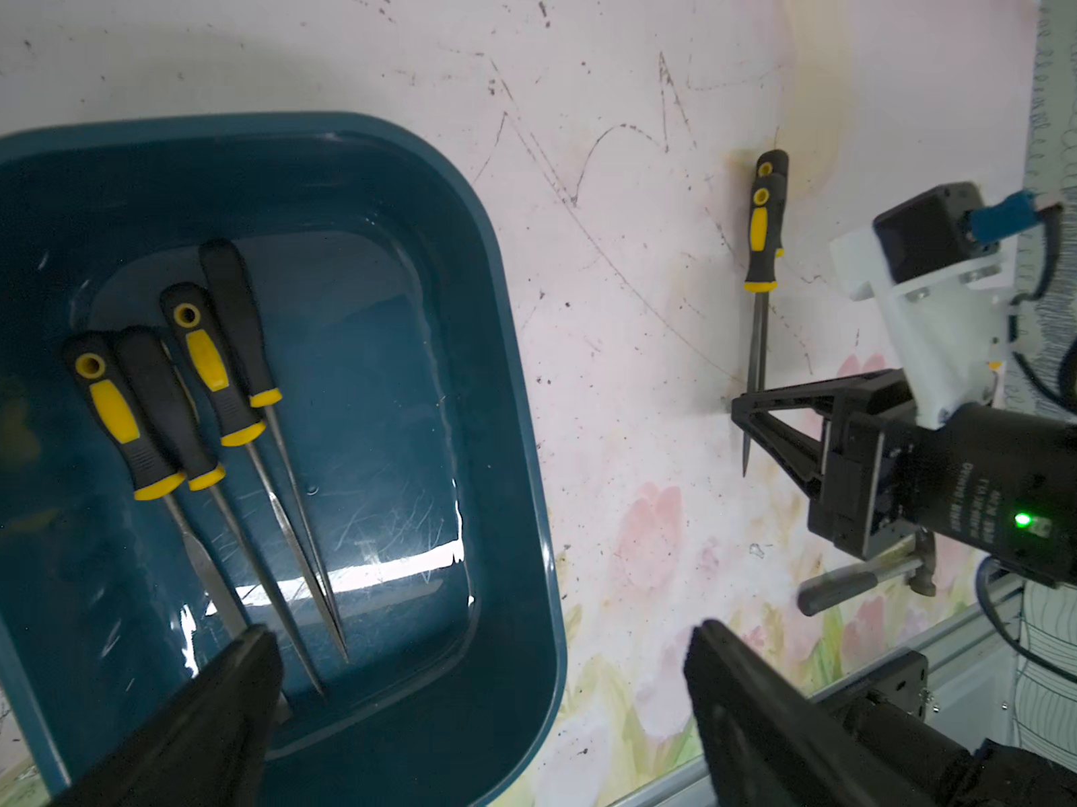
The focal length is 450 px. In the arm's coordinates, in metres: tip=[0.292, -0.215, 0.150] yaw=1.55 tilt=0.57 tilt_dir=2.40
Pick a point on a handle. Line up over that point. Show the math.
Handle: pixel (87, 351)
Spot straight below the gripper: (377, 490)
Error right in the image ≈ -0.103 m
Error up in the image ≈ 0.061 m
Image right, in the arm's axes = (cos(yaw), sin(yaw)) = (cos(1.55), sin(1.55)) = (0.021, 1.000)
Image up, in the arm's axes = (-sin(yaw), cos(yaw)) = (-1.000, 0.021)
Move = error right * image right + error up * image up = -0.103 * (0.021, 1.000) + 0.061 * (-1.000, 0.021) = (-0.063, -0.102) m
New position = tip + move = (0.292, -0.215) + (-0.063, -0.102) = (0.229, -0.317) m
Distance to move = sqrt((-0.063)^2 + (-0.102)^2) = 0.120 m
Lined up to begin with (within 0.02 m)? 0.120 >= 0.02, so no
